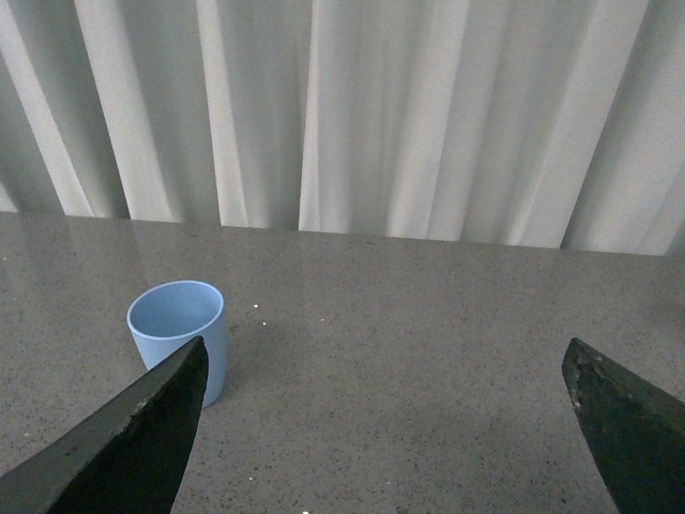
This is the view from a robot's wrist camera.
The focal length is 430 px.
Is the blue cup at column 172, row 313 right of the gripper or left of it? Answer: left
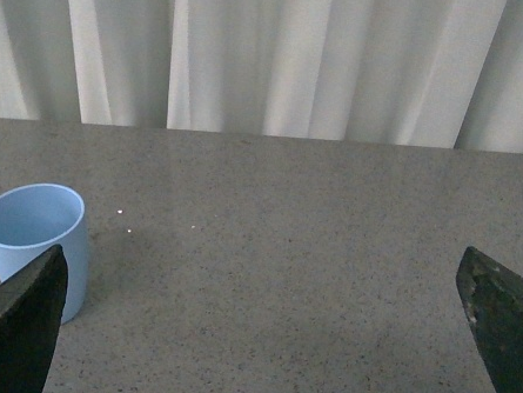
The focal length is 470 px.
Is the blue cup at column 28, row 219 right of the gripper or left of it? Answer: left
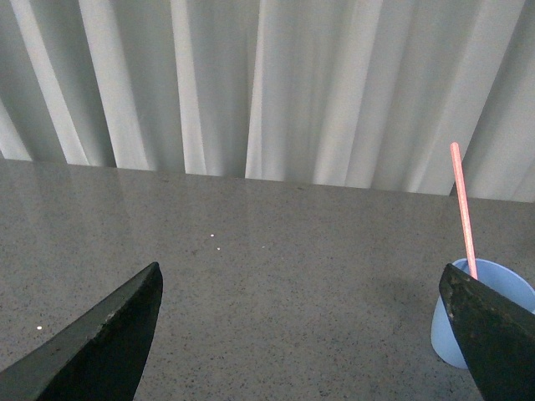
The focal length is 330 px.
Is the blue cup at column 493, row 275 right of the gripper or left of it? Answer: right
